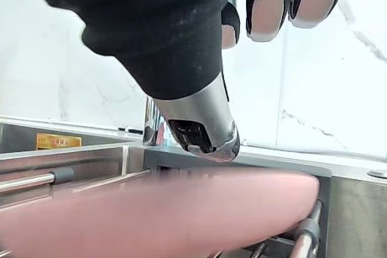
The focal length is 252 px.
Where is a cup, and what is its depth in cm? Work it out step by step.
Pixel: (153, 220)
Endpoints: (1, 246), (316, 196)
Size in the image = sqrt((316 - 1)^2 + (246 - 196)^2) = 319 px
True size ≈ 15.7 cm
Distance = focal length * true size / size in the image = 252 * 15.7 / 319 = 12.4 cm
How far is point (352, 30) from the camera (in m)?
0.445
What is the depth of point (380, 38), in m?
0.424
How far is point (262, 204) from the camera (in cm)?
13.7
